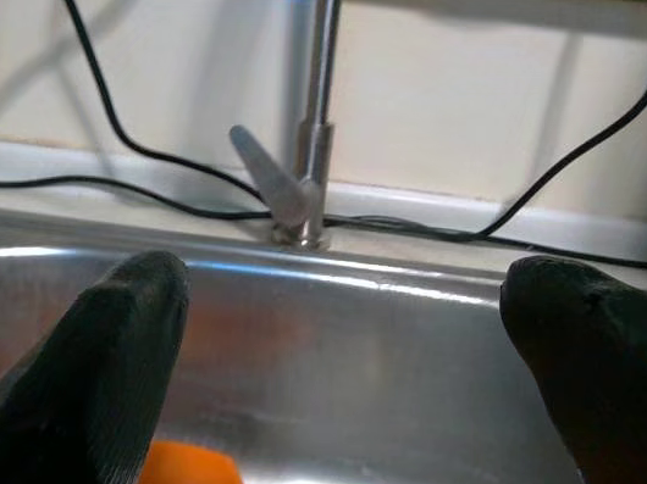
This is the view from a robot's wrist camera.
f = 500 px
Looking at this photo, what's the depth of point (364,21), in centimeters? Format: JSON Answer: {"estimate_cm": 37.5}
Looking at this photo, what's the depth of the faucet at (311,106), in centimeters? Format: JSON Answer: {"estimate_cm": 33.5}
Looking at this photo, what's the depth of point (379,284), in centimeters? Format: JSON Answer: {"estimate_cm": 33.2}
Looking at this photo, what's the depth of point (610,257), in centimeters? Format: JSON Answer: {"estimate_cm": 41.9}
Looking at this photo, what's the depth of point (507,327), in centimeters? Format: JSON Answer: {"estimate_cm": 10.1}
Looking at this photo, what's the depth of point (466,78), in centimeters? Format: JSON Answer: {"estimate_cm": 38.9}
